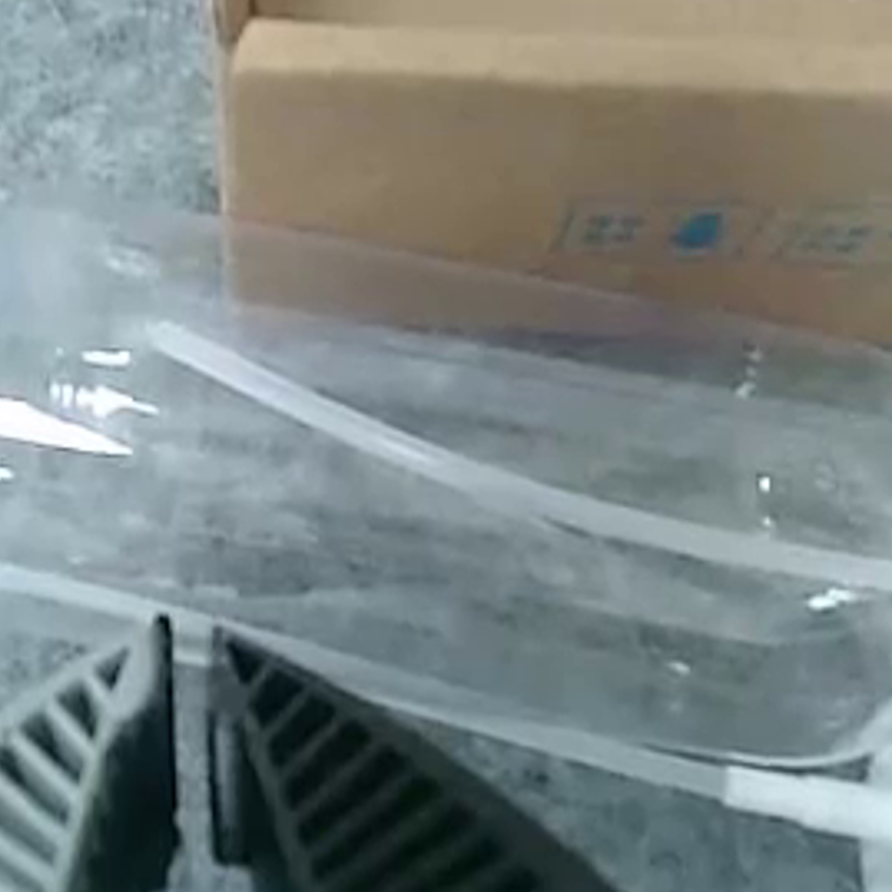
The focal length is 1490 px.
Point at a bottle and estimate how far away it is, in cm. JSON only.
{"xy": [512, 502], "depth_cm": 14.9}
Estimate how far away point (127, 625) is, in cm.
15.7
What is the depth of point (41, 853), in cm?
10.4
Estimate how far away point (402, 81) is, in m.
0.124
